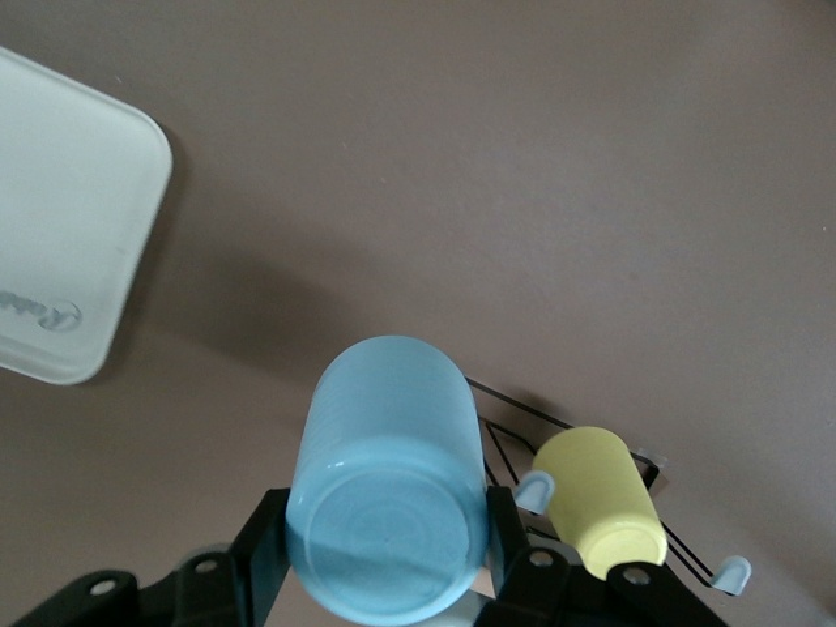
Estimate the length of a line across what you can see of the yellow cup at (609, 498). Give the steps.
True size ≈ 6.6 cm
Opposite edges: (553, 523), (643, 484)
Size in pixels = √((643 - 553)² + (523 - 484)²) = 98 px
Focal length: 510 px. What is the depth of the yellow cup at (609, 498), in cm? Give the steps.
Distance from the camera = focal length × true size / size in pixels = 510 × 6.6 / 98 = 34.3 cm
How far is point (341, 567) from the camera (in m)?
0.13
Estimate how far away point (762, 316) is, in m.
0.46
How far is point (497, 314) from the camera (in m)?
0.43
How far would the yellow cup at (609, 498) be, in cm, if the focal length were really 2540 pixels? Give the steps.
Distance from the camera = focal length × true size / size in pixels = 2540 × 6.6 / 98 = 171.1 cm
